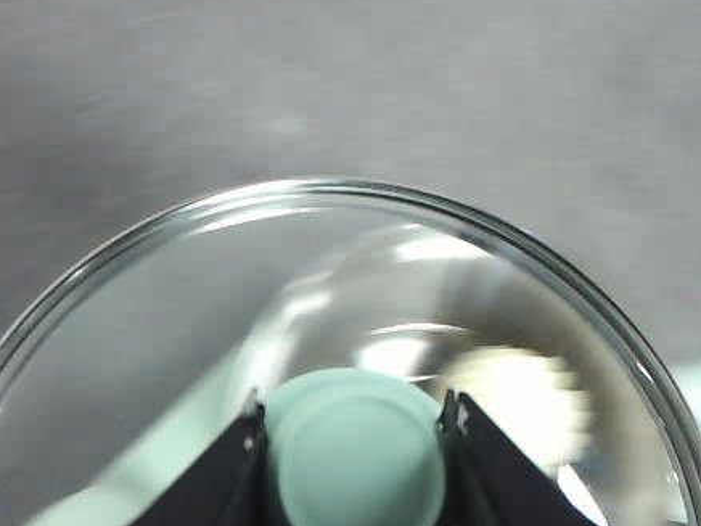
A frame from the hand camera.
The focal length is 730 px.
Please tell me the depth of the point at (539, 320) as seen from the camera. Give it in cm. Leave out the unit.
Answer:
16.9
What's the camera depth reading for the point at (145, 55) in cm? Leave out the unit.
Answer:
45.9
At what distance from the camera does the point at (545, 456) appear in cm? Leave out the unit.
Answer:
16.1
